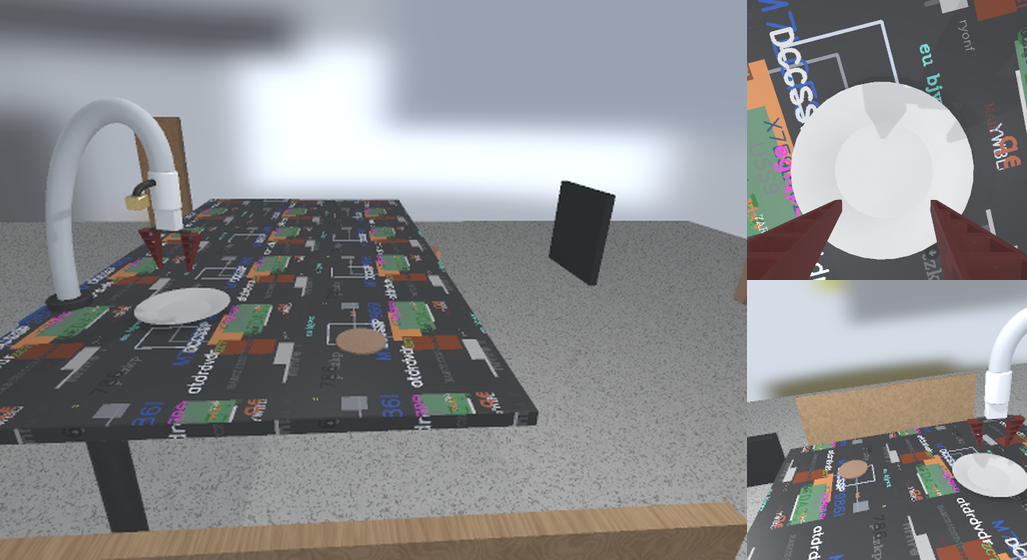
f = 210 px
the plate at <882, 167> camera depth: 246 millimeters.
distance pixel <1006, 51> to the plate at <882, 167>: 190 millimeters.
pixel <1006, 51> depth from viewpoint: 228 millimeters.
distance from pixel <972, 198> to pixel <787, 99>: 241 millimeters.
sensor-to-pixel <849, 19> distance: 232 millimeters.
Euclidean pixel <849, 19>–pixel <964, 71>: 136 millimeters.
